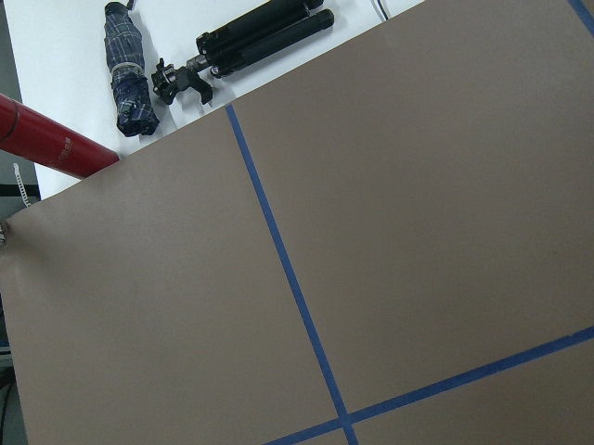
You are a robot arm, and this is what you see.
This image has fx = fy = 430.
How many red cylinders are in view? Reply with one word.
One
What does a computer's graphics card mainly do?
It renders images for the display.
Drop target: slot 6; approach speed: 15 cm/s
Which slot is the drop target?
The drop target is slot 6.
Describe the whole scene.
A large brown surface with blue lines across it fills most of the view. Beyond its edge, a dark folded umbrella and a folded black tripod lie on a white surface, and a red cylinder pokes in from the left.
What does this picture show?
It shows a brown board marked with blue lines, with a folded umbrella, a black tripod and a red cylinder along its edge.
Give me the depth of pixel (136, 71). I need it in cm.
Approx. 68.8 cm
